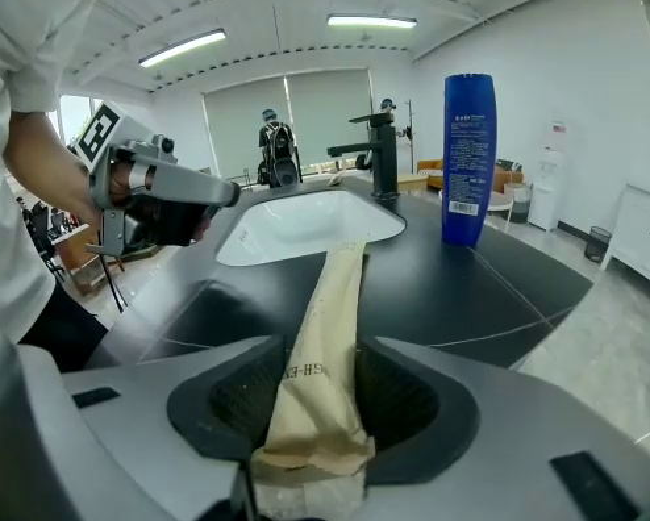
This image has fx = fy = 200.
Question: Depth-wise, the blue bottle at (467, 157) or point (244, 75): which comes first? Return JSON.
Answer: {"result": "blue bottle at (467, 157)"}

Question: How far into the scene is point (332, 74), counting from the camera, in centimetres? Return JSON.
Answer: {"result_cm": 296.8}

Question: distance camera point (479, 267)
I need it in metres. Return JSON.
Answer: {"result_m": 0.174}

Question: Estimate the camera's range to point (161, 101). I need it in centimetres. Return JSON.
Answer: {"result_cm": 258.6}

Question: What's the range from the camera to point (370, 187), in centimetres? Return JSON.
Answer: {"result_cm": 54.9}

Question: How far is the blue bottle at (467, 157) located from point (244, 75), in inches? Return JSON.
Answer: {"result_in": 180.6}

